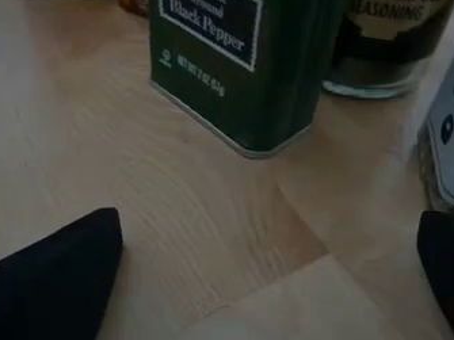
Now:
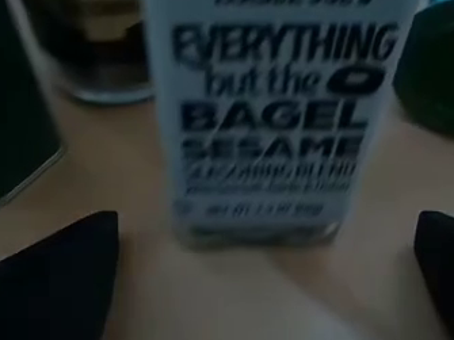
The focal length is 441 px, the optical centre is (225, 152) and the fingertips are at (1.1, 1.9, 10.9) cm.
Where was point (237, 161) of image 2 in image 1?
out of view
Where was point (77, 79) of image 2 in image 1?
[330, 70]
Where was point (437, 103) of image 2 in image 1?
out of view
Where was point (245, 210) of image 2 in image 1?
out of view
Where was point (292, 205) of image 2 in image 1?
out of view
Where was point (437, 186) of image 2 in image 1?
out of view
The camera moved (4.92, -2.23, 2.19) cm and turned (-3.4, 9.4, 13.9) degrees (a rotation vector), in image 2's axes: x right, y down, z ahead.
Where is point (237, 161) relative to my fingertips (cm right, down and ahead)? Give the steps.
Same point in image 1: out of view, so can't triangulate
Depth ≈ 8.2 cm
Right of the camera = (x - centre x) · depth / focal length = (237 - 225) · 8.2 / 441 = 0.2 cm
Down from the camera = (y - centre y) · depth / focal length = (161 - 152) · 8.2 / 441 = 0.2 cm
From the fingertips = (right, down, depth) - fingertips = (0.2, 0.2, 8.2) - (1.1, 1.9, 10.9) = (-0.9, -1.7, -2.7) cm
Between the fingers? no
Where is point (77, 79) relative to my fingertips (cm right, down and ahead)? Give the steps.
Same point in image 1: (330, 70)
Lens distortion: small
With the camera's turn undone = (330, 70) rotated by (3.4, -9.4, -13.9) degrees = (232, 31)
Disparity in x = 232 - 77 = 155 px
Pixels from centre = 232 - 225 = 7 px
Depth = (focal length · move right - pixels from centre · move ahead) / disparity = (441 · 4.92 - 7 · 2.19) / 155 = (2169.72 - 15.33) / 155 = 2154.39 / 155 = 13.9 cm
Right of the camera = (x - centre x) · depth / focal length = (77 - 225) · 13.9 / 441 = -4.7 cm
Down from the camera = (y - centre y) · depth / focal length = (79 - 152) · 13.9 / 441 = -2.3 cm
From the fingertips = (right, down, depth) - fingertips = (-4.7, -2.3, 13.9) - (1.1, 1.9, 10.9) = (-5.8, -4.2, 3.0) cm
Between the fingers? no
